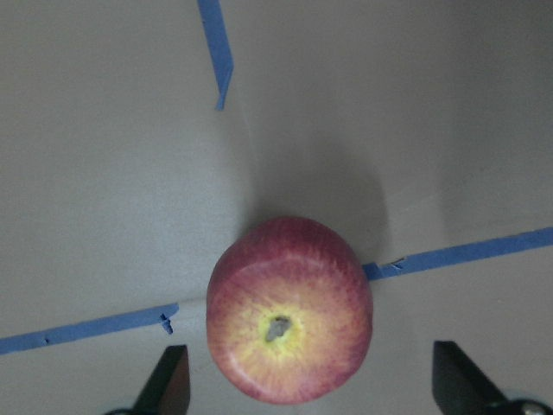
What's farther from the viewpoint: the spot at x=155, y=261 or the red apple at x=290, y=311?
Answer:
spot at x=155, y=261
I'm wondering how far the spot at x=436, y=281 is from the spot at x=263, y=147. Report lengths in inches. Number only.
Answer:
4.5
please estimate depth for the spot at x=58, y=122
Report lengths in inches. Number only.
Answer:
7.9
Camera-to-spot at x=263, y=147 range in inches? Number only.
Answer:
7.9
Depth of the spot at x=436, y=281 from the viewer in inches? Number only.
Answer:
8.3
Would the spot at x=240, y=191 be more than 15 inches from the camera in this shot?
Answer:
Nope
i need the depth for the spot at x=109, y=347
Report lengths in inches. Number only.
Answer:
9.0
